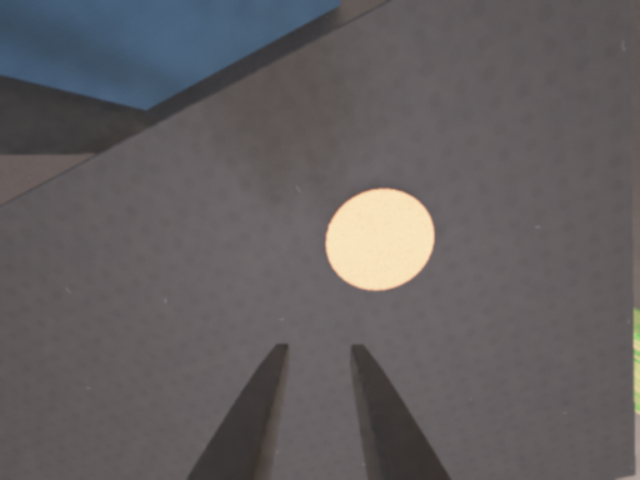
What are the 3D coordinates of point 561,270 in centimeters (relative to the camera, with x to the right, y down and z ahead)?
(23.2, 2.9, 23.6)

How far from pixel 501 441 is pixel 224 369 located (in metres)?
0.365

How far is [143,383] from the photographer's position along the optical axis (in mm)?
290

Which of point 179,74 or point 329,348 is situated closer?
point 329,348

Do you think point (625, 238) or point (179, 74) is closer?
point (625, 238)

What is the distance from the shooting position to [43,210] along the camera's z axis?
8.73 inches

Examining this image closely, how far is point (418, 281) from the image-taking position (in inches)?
9.51

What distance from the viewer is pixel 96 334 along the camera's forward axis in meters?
0.267

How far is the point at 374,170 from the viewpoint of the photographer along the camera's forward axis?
0.679 ft

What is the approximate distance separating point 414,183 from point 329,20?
969mm

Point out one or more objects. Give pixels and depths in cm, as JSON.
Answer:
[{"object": "coaster", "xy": [379, 239], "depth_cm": 22.3}]

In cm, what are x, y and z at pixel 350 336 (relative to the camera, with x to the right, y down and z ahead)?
(3.3, 10.4, 26.5)

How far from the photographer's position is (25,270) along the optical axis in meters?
0.242

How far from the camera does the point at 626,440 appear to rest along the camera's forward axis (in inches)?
12.38

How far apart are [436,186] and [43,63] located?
861mm

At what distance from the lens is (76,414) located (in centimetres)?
30.9

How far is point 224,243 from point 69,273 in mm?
161

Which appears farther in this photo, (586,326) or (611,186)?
(586,326)
